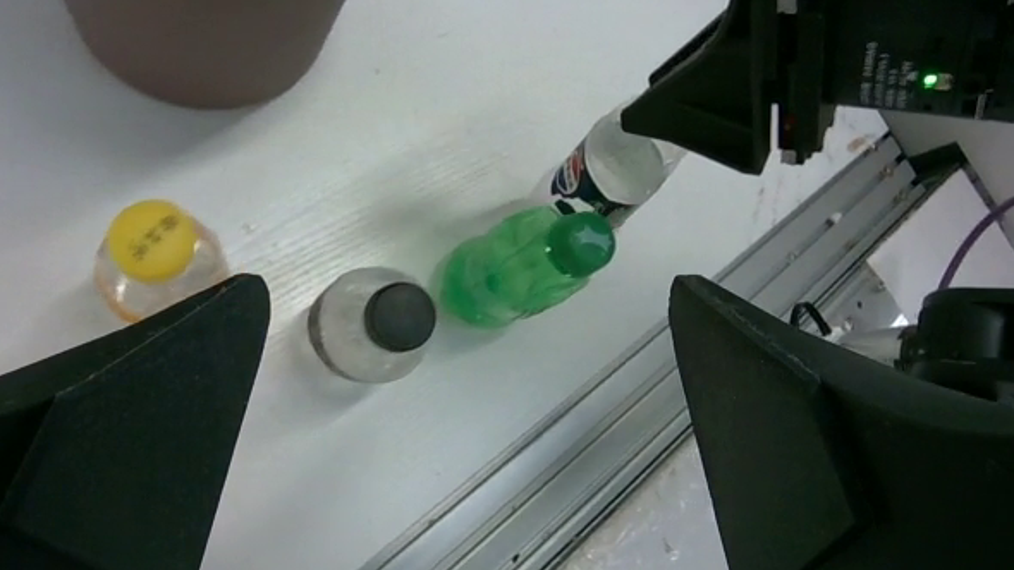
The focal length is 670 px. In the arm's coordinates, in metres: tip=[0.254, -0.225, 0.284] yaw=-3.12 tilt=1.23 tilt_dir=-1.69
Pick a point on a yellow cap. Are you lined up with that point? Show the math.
Yellow cap: at (155, 258)
Going straight down, the gripper lands at: (300, 381)
Gap right in the image ≈ -0.075 m
Gap up in the image ≈ 0.034 m
Image right, in the arm's axes = (cos(yaw), sin(yaw)) = (cos(-3.12), sin(-3.12)) = (-1.000, -0.022)
Image up, in the arm's axes = (-sin(yaw), cos(yaw)) = (0.022, -1.000)
Move = gap right × image right + gap up × image up = -0.075 × (-1.000, -0.022) + 0.034 × (0.022, -1.000) = (0.076, -0.032) m
Goal = tip + move = (0.254, -0.225) + (0.076, -0.032) = (0.330, -0.257) m
Distance to move = √(0.076² + (-0.032)²) = 0.082 m
Lined up (within 0.02 m)? 0.082 ≥ 0.02, so no
